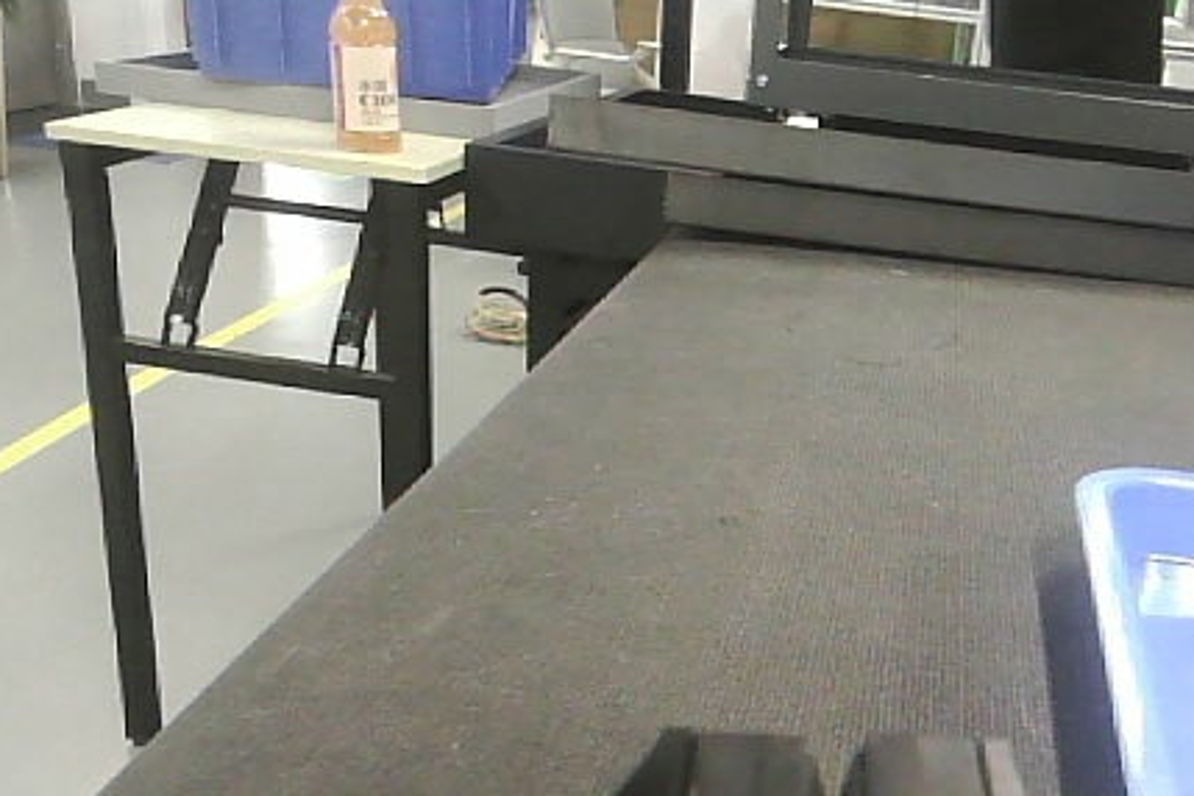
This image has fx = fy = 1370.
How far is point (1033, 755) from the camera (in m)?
0.410
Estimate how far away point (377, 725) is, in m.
0.393
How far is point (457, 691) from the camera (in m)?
0.413
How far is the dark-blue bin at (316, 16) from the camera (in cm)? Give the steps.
Physical size ≈ 34.4 cm
Opposite edges: (187, 16), (527, 16)
Size in pixels = 527 - 187 = 340 px
Distance = focal length · physical size / size in pixels = 1370 · 34.4 / 340 = 138.6 cm
